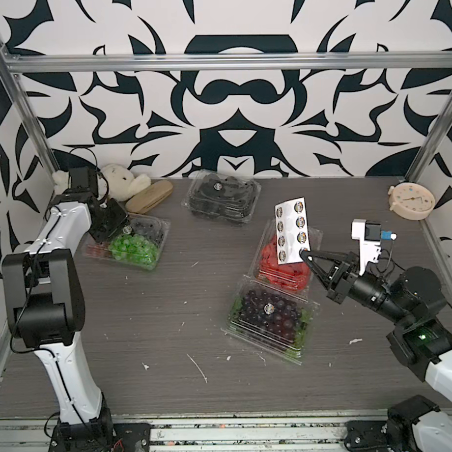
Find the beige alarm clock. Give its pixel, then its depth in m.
(408, 200), 1.140 m
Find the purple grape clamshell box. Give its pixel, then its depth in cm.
(280, 323), 84.2 cm
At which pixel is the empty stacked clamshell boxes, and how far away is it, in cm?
(213, 191), 109.0 cm
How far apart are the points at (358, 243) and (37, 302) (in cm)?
51.1
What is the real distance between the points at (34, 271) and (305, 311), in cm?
61.1
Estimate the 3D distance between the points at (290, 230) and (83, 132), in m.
0.75
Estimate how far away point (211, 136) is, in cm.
114.7
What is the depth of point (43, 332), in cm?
53.2
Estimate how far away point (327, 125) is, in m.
1.12
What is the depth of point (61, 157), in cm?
120.3
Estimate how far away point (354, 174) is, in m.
1.27
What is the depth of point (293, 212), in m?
0.71
